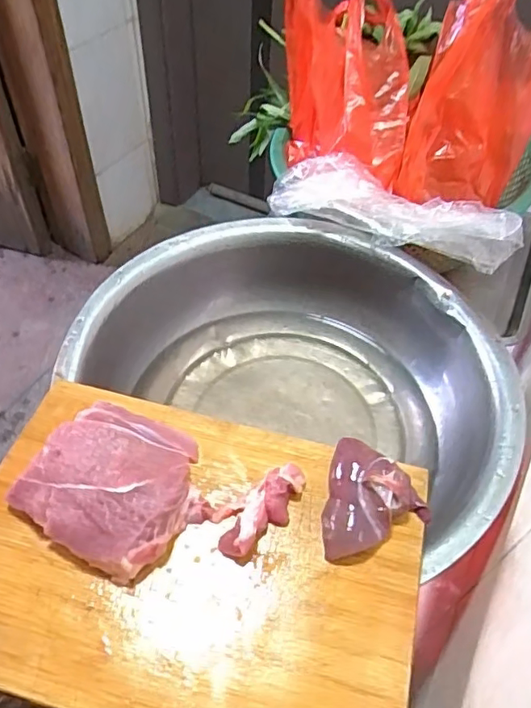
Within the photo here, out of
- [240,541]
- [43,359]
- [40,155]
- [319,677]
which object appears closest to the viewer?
[319,677]

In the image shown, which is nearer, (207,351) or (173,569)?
(173,569)

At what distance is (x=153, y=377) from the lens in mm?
655

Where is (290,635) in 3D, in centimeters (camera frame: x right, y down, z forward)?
(1.7, 18.7, 37.6)

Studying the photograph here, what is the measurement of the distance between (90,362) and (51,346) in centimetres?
78.3

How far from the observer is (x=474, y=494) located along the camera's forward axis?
485mm

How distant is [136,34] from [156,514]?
148.3 cm

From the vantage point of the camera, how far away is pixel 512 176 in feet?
2.440

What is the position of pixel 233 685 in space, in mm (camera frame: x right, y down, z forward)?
(-20, 207, 355)

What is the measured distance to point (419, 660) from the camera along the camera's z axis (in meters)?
0.540

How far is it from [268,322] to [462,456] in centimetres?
27.8

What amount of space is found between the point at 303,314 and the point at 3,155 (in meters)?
1.254

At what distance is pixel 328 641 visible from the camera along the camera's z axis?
1.226 feet

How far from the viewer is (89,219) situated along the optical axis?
5.220 ft

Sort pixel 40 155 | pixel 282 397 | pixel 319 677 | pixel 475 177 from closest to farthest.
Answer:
pixel 319 677 → pixel 282 397 → pixel 475 177 → pixel 40 155

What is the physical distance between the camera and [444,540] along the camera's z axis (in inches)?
17.56

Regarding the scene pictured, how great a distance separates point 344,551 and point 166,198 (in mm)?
1712

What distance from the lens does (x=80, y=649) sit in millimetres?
364

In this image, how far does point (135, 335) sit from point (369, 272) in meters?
0.288

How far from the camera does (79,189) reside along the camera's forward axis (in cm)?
155.8

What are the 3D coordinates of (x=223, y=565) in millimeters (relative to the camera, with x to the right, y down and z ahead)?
(-30, 151, 405)

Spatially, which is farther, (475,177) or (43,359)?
(43,359)

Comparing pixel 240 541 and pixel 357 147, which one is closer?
pixel 240 541
